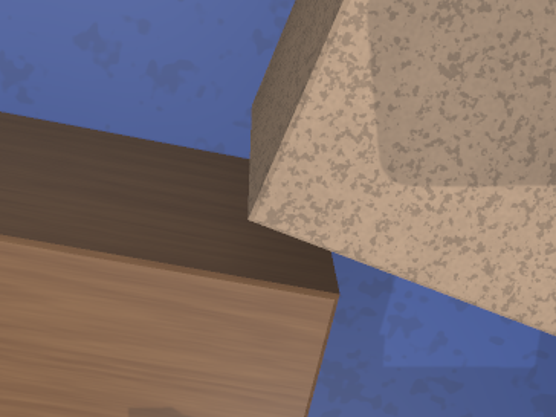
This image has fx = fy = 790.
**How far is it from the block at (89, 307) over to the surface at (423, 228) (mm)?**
57

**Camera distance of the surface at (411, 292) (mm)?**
210

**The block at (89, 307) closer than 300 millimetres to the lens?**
yes

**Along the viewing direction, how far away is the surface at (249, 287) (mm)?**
133

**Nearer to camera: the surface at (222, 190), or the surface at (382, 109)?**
surface at (382, 109)

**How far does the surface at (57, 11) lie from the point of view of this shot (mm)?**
181

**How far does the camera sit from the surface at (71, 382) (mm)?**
139

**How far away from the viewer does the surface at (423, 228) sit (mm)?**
122

